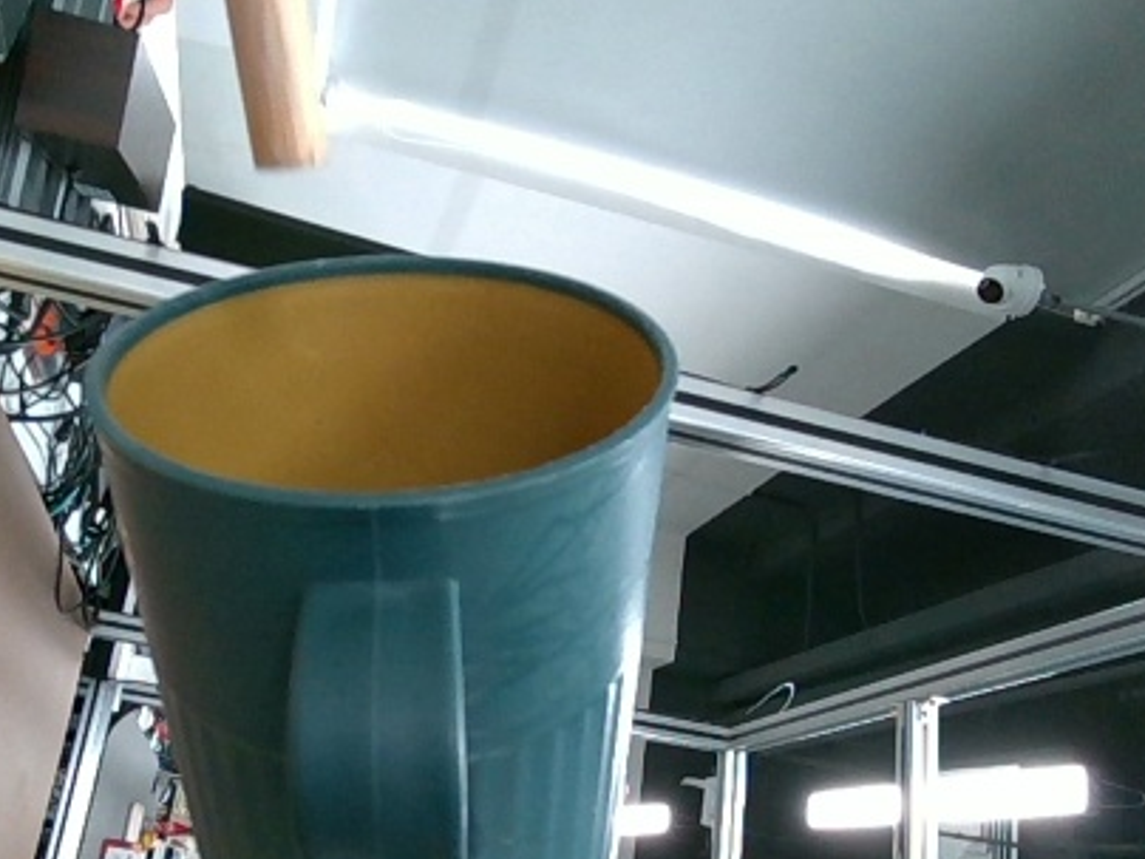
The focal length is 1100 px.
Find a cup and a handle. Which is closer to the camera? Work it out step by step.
Cup: pixel (384, 463), depth ≈ 19.4 cm
Handle: pixel (378, 656), depth ≈ 11.6 cm
Compare the depths: 11.6 < 19.4
Closer to the camera: handle
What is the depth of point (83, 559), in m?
1.62
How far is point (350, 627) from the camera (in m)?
0.12
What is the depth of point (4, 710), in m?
1.30
